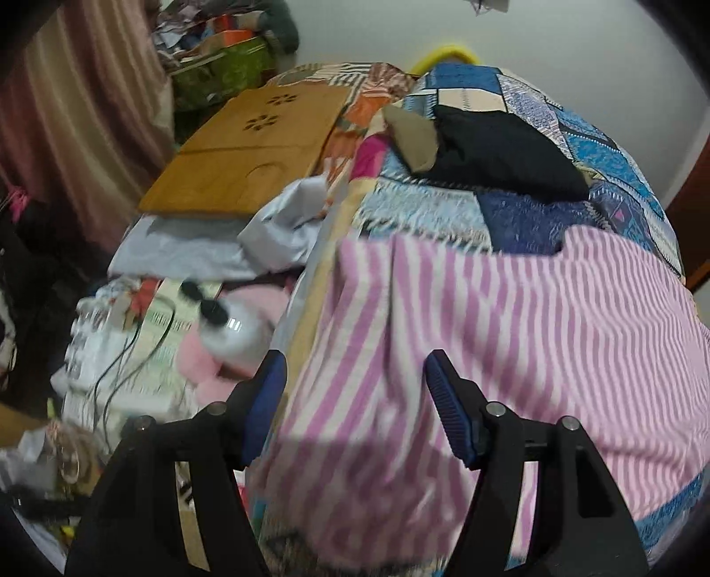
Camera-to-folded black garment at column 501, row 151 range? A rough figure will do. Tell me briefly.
Roughly 295mm from the viewpoint.

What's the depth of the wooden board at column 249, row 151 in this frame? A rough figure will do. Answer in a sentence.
The depth is 428mm.

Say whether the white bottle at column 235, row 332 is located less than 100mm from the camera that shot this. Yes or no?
no

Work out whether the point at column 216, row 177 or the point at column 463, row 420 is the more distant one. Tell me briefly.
Probably the point at column 216, row 177.

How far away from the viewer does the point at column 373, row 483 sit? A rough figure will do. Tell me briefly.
Maybe 104mm.

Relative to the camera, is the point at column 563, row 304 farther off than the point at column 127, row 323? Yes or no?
no

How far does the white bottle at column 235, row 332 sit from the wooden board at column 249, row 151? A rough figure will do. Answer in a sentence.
The distance is about 353mm.

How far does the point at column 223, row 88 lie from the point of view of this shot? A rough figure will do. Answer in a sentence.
It's 954mm away.

